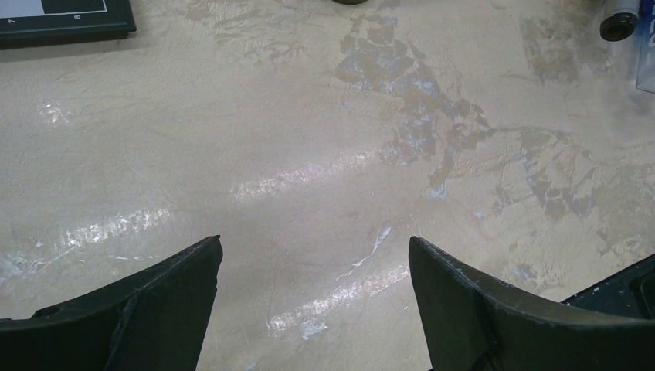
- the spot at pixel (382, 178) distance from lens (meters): 0.290
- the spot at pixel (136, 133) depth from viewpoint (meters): 0.240
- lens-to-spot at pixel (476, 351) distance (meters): 0.082
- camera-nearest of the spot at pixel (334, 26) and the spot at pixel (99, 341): spot at pixel (99, 341)
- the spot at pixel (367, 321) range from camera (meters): 0.268
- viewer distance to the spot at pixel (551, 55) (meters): 0.373
